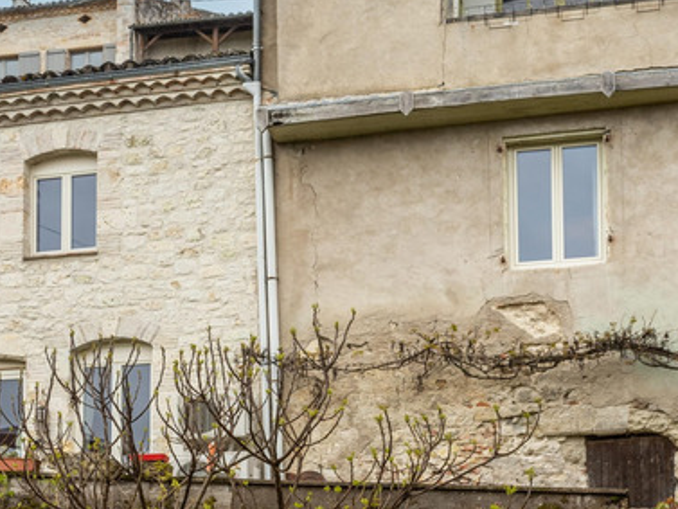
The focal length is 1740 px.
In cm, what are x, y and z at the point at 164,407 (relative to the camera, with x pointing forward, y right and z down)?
(1716, -172, 151)

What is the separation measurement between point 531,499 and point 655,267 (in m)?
4.86

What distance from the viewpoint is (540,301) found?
16.1m

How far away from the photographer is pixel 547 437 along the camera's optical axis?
15.8 m

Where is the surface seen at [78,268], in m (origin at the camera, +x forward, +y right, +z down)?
(17.67, -2.66, 0.15)

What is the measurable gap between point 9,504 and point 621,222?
639 centimetres

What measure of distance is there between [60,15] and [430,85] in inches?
862

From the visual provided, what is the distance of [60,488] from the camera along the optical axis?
1035cm

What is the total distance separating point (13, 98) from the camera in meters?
18.1

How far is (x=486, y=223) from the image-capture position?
16.4 metres

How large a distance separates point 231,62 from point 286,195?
1449mm

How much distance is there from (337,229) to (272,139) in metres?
1.10

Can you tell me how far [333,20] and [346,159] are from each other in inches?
52.7

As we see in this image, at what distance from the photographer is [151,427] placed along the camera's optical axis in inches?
671

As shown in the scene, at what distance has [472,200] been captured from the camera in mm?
16439

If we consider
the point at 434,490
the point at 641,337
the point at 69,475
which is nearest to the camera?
the point at 69,475

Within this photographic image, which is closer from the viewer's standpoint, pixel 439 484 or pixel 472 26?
pixel 439 484

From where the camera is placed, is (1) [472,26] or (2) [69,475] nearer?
(2) [69,475]

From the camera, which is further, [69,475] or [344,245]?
[344,245]

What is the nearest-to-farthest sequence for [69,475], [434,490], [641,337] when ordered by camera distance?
[69,475], [434,490], [641,337]

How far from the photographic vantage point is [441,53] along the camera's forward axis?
16325 mm

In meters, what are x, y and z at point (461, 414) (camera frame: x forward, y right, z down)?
(16.04, 1.12, 1.46)

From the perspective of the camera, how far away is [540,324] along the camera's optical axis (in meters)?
16.0
